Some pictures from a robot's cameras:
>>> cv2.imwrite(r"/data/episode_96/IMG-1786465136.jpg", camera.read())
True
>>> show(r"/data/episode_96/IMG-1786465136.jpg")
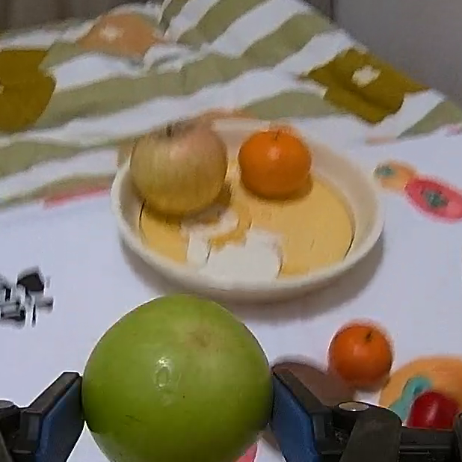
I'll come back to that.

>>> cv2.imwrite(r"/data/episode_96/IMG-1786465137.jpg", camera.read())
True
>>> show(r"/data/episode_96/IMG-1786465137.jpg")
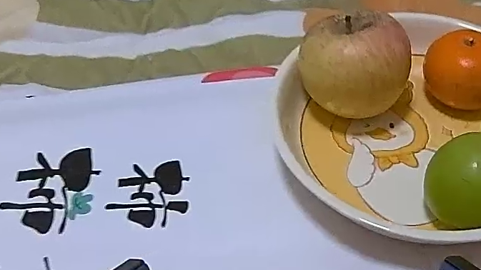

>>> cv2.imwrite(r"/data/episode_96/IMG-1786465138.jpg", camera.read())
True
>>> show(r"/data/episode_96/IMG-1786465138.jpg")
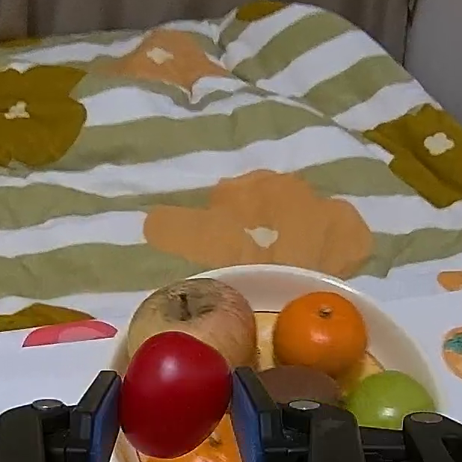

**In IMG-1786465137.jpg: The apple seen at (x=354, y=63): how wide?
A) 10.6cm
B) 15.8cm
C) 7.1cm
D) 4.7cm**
C) 7.1cm

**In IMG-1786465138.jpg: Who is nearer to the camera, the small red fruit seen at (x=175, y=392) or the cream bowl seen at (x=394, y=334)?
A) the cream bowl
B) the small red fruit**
B) the small red fruit

